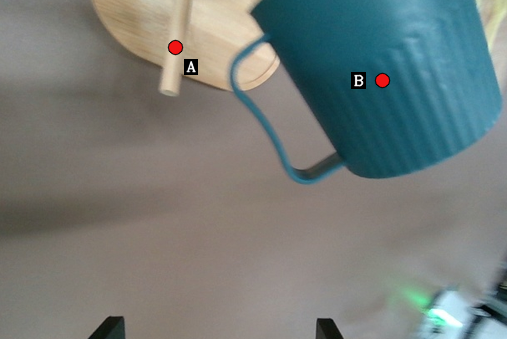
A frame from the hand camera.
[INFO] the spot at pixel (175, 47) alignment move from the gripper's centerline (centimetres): left: 2.6 / up: 14.5
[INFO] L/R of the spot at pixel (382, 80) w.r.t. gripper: right
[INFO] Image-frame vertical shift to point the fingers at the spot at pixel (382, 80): up
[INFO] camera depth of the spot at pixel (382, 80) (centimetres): 13.1
